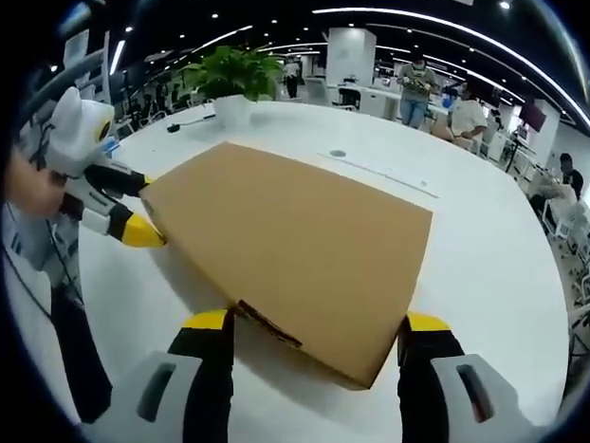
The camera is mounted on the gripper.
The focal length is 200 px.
distance the thin strip at [379, 172] to the potted plant at [236, 79]:
52.2cm
deeper of the round grommet at [337, 153] and pixel [267, 112]:
pixel [267, 112]
pixel [171, 81] depth estimate:
389.4cm
farther one between pixel [178, 95] and the closed brown cardboard shoe box at [294, 240]:
pixel [178, 95]
pixel [469, 270] distance from viewpoint:
20.1cm
